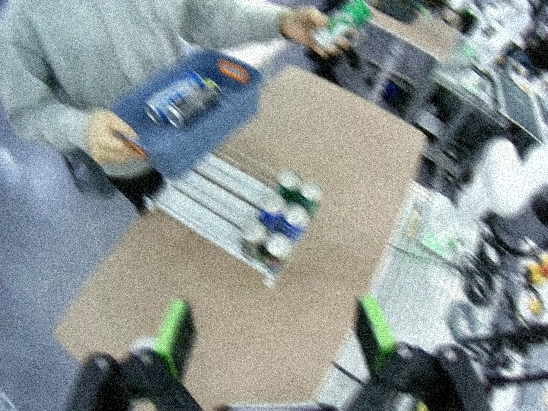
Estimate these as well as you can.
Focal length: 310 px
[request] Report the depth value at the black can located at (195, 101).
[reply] 59.5 cm
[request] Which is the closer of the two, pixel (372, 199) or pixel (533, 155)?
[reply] Pixel (533, 155)
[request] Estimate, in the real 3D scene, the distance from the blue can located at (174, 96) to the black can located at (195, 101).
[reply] 4.8 cm
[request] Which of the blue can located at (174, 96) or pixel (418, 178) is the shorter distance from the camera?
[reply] The blue can located at (174, 96)
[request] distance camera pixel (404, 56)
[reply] 297.8 cm
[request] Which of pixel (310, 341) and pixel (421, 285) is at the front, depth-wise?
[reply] Pixel (310, 341)
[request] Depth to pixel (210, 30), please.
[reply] 66.9 cm
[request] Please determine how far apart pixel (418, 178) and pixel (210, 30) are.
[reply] 188.8 cm
